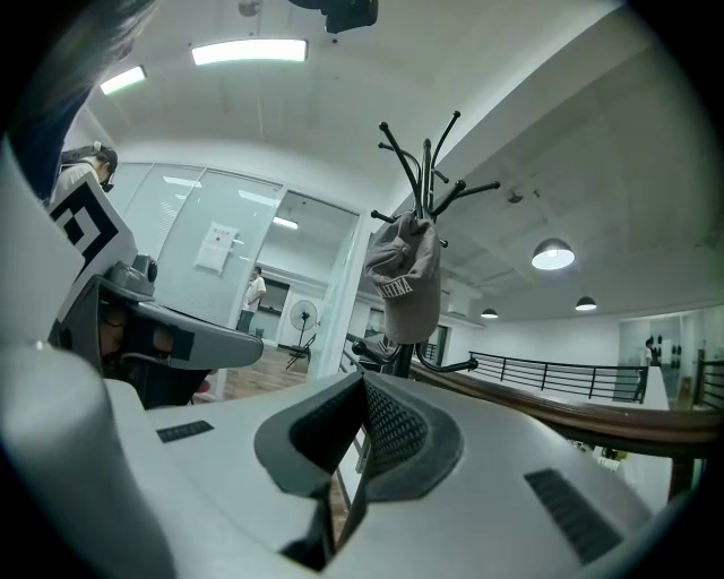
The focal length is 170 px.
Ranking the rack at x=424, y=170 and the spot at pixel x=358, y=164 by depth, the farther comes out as the spot at pixel x=358, y=164.
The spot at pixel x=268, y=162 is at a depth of one hundred sixty-two centimetres.
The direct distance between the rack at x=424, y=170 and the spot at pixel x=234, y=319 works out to one hundred seventy-four centimetres.
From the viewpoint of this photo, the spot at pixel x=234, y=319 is one hundred thirty-four centimetres away.
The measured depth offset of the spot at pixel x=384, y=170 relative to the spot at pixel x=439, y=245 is one hundred seventy-nine centimetres.
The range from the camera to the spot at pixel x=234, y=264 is one hundred forty-one centimetres.
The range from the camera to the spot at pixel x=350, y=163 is one hundred ninety-three centimetres.
